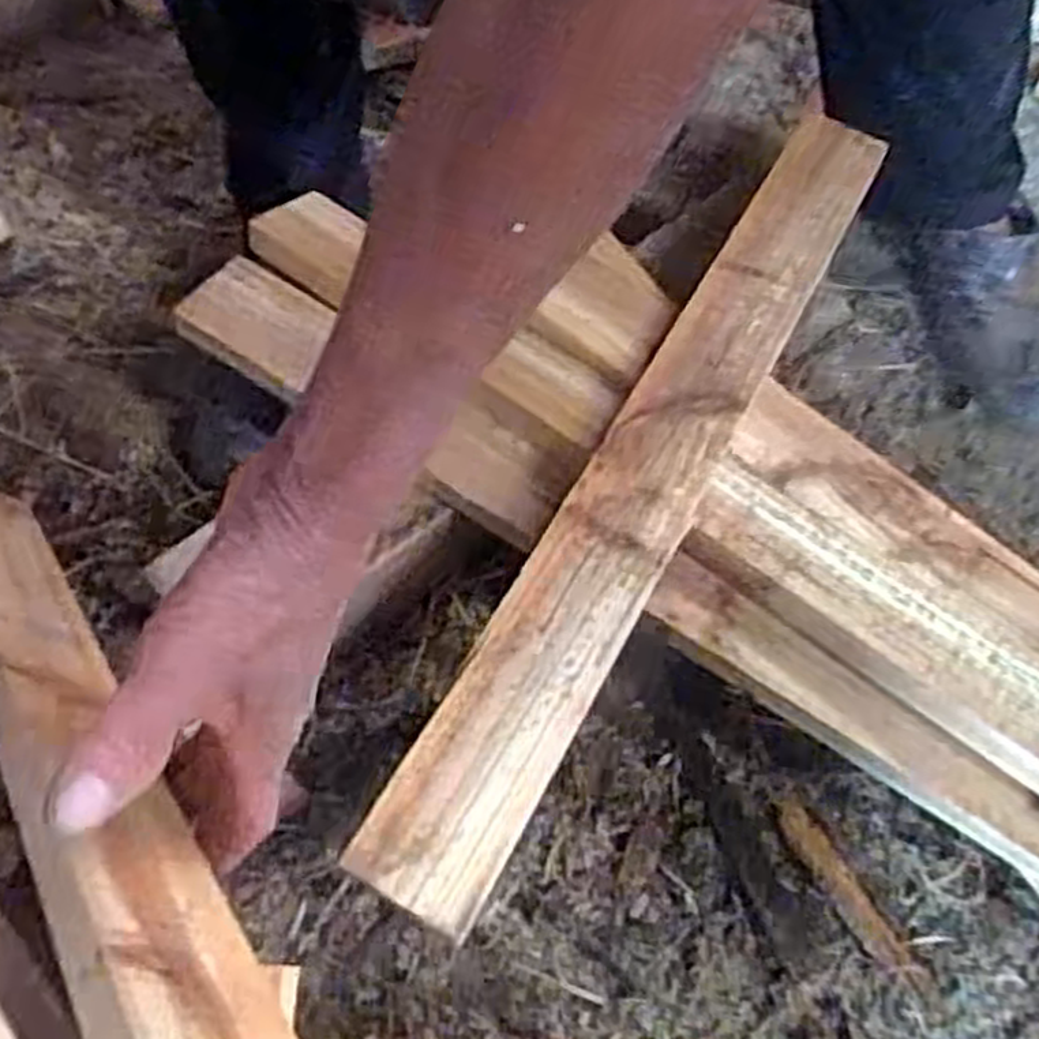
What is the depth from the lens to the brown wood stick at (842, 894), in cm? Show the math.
Edge pixels: (778, 798), (900, 970)
Real size parallel to the image plane ≈ 9.9 cm
Size in pixels = √((900 − 778)² + (970 − 798)²) = 211 px
Focal length ≈ 1080 px
Distance = focal length × real size ÷ size in pixels = 1080 × 9.9 ÷ 211 = 50.7 cm
